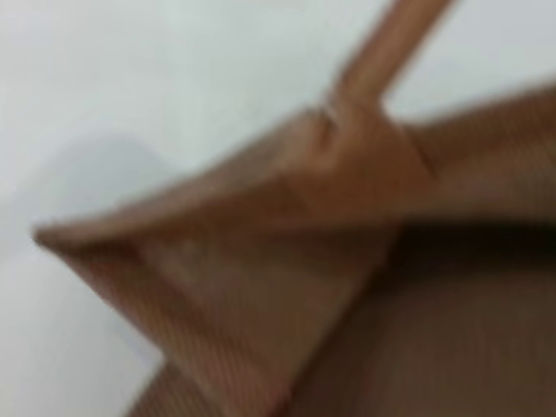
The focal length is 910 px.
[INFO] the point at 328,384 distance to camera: 13 inches
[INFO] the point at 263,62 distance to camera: 23 inches
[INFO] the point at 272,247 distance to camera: 14 inches
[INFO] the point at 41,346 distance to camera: 16 inches
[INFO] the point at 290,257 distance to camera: 14 inches
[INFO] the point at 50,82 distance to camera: 24 inches
